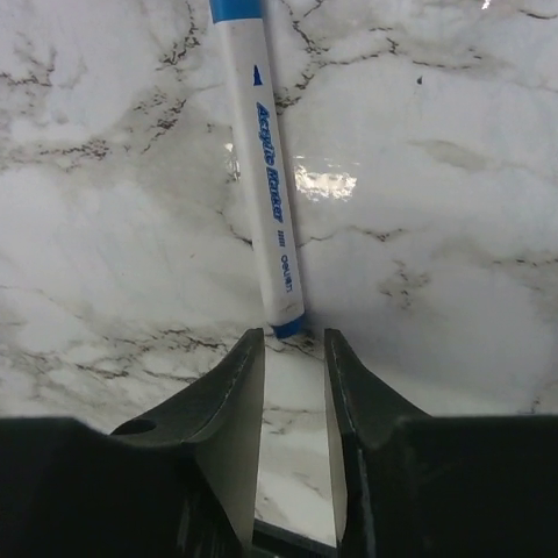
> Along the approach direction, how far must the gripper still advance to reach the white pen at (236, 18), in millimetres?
40 millimetres
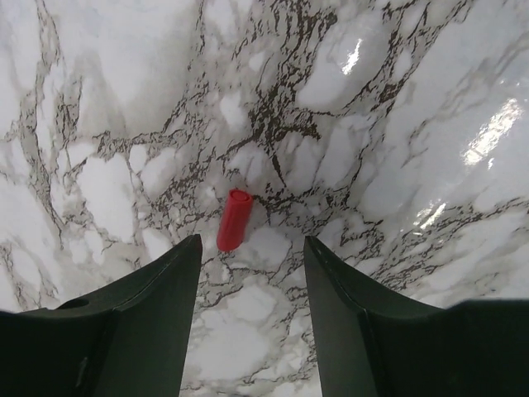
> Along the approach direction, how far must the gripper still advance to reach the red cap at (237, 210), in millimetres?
14 millimetres
